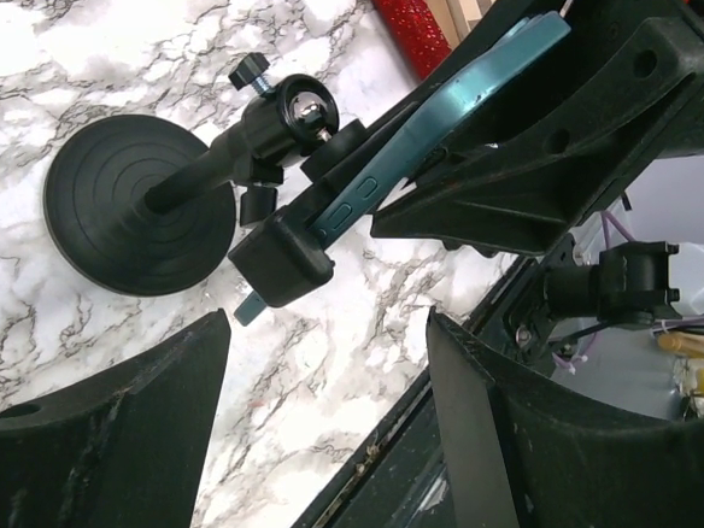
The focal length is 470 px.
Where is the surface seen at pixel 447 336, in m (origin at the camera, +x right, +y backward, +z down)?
(0.024, -0.120, 0.018)

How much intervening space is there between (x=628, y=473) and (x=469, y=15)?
543 millimetres

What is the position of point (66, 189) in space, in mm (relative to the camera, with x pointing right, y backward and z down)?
(-157, -257, -41)

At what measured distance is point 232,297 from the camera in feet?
1.074

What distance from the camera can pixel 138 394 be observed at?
0.279 feet

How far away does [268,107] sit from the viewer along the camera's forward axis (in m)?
0.182

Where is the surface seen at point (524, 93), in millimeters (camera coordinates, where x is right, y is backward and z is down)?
(75, -205, -74)

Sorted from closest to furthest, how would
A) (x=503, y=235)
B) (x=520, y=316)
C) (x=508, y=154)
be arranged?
(x=508, y=154)
(x=503, y=235)
(x=520, y=316)

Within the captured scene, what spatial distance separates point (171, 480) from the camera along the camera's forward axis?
0.101 meters

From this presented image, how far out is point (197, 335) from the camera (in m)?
0.120

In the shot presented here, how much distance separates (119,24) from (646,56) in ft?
0.970

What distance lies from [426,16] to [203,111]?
0.238m

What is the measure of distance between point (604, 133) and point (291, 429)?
287 mm

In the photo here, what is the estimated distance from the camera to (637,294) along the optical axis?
0.477m

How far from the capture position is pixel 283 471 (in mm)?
340

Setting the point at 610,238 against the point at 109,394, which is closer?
the point at 109,394

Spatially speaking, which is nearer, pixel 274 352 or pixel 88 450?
pixel 88 450

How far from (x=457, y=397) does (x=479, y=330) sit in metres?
0.411

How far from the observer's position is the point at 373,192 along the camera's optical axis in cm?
13.8

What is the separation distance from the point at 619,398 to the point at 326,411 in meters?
0.535

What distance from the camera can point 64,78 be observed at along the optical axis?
0.893ft

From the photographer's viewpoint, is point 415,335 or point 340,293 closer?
point 340,293

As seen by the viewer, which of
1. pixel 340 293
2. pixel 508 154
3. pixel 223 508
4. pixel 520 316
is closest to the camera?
pixel 508 154
